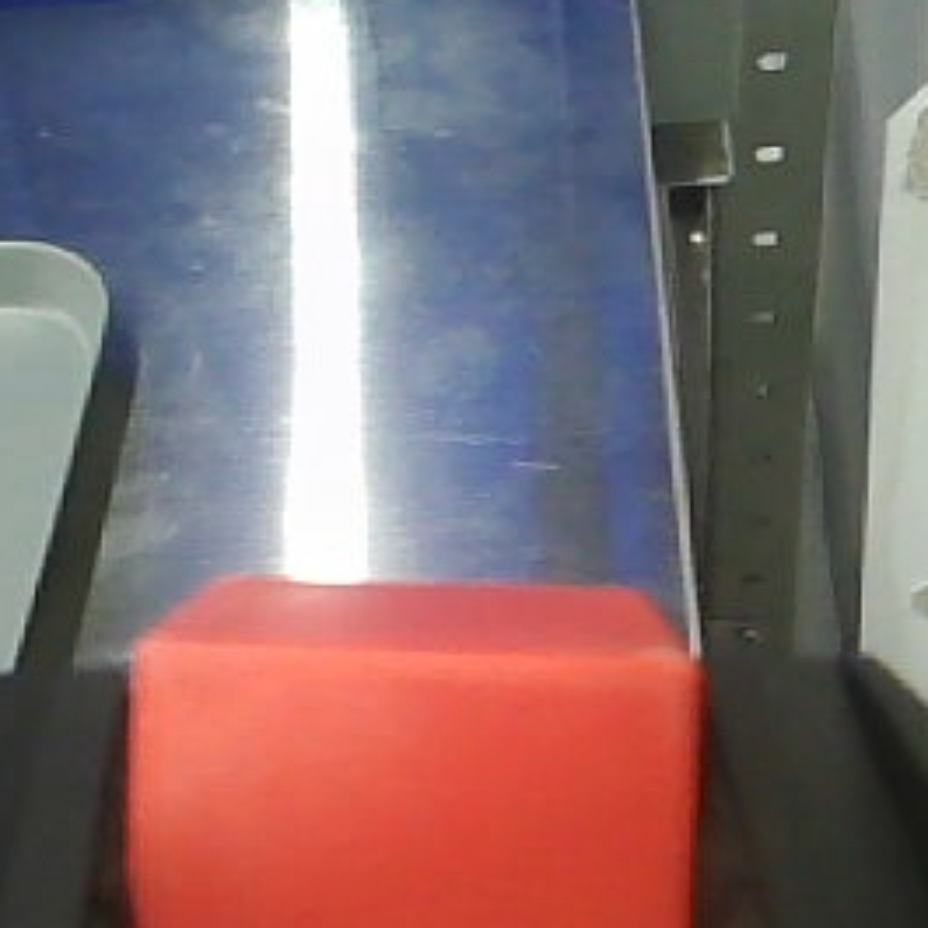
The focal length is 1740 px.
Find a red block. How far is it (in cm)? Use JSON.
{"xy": [411, 800], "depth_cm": 9.7}
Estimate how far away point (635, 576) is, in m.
0.378
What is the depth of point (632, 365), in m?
0.428
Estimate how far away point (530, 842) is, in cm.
9.7
